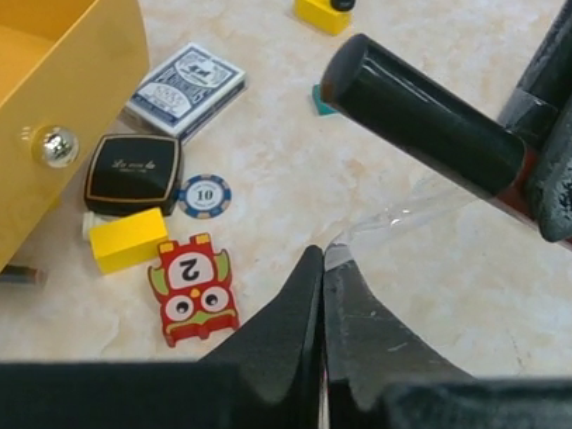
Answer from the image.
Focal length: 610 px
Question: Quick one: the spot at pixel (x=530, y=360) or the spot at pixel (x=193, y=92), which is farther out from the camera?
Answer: The spot at pixel (x=193, y=92)

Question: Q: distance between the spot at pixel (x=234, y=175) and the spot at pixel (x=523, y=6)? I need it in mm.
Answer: 358 mm

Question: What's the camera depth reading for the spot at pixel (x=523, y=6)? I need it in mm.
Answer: 599 mm

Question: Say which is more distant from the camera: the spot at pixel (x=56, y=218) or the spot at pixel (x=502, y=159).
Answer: The spot at pixel (x=56, y=218)

